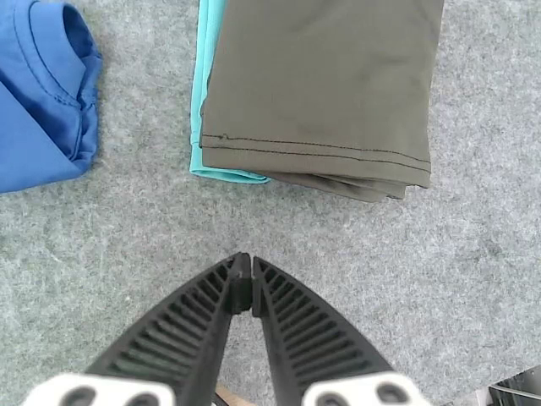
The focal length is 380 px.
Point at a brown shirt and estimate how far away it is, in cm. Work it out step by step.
Position in the image: (322, 84)
Opposite edges: (193, 84), (429, 102)
Size in pixels = √((429 - 193)² + (102 - 84)²) = 237 px
Actual size ≈ 16.1 cm
Depth = focal length × actual size / size in pixels = 380 × 16.1 / 237 = 25.8 cm
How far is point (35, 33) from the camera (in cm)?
20.4
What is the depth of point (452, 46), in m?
0.320
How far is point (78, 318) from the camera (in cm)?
23.4
